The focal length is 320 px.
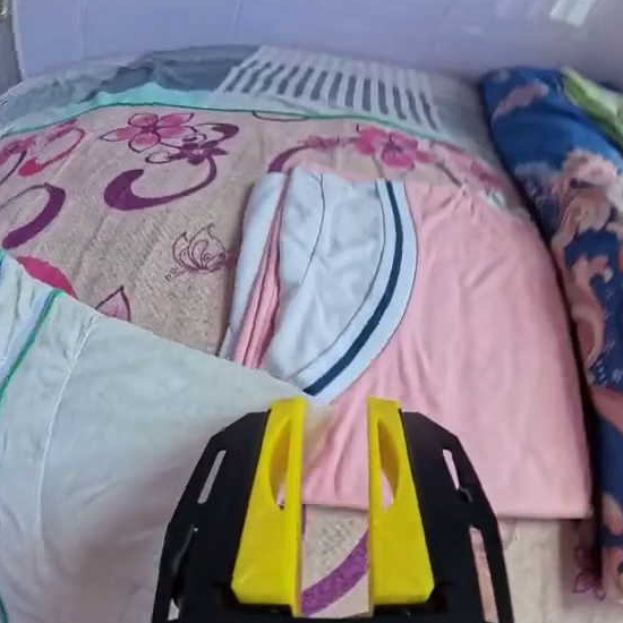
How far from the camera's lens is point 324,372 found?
211 mm

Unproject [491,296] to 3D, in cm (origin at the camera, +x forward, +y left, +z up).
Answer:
(28.6, -17.3, 2.3)

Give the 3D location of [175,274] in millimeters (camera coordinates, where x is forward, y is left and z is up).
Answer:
(268, 117, 36)

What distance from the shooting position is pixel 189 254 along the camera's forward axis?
28.3 cm

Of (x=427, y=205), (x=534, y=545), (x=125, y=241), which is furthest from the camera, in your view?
(x=427, y=205)

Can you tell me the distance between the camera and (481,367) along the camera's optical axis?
23.9cm

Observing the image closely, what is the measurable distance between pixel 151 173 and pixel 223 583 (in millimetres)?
426

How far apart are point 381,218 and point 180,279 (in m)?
0.197

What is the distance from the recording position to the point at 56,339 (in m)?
0.216

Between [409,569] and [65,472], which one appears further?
[65,472]

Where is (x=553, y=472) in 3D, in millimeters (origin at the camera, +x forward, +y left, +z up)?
(186, -196, -116)

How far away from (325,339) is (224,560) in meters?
0.178

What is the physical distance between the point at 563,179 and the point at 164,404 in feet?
1.738

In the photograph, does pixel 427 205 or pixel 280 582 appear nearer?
pixel 280 582

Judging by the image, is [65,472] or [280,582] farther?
[65,472]

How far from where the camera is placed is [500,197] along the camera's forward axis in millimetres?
396

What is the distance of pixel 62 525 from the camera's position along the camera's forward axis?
14.4 centimetres

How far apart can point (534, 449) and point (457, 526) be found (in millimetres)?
208

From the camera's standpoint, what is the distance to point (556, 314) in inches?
11.29

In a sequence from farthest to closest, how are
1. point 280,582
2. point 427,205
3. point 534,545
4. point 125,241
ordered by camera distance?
point 427,205 → point 125,241 → point 534,545 → point 280,582

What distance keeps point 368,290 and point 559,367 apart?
200 millimetres

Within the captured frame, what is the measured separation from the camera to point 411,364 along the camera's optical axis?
230 mm

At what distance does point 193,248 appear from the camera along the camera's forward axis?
0.287m
